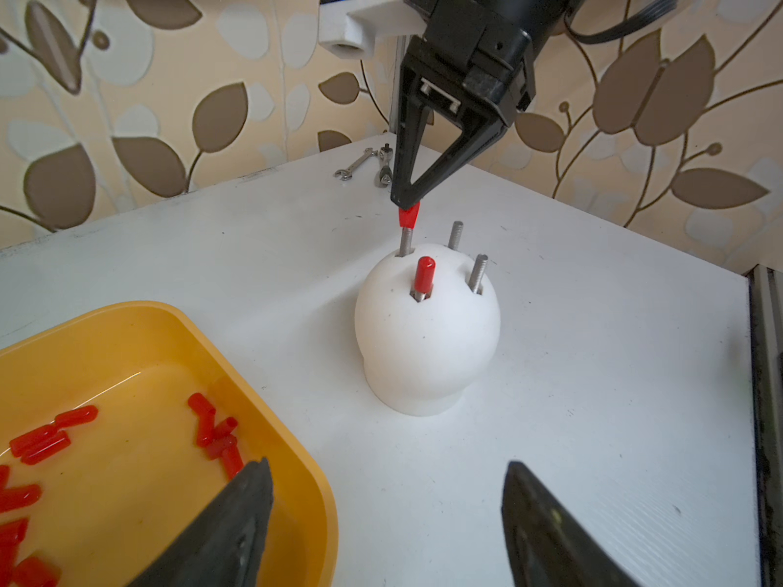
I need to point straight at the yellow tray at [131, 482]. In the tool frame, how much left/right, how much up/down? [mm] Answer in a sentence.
It's 173 mm to the left and 119 mm down in the gripper's frame.
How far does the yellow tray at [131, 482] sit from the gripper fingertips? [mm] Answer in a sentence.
The distance from the fingertips to the yellow tray at [131, 482] is 225 mm.
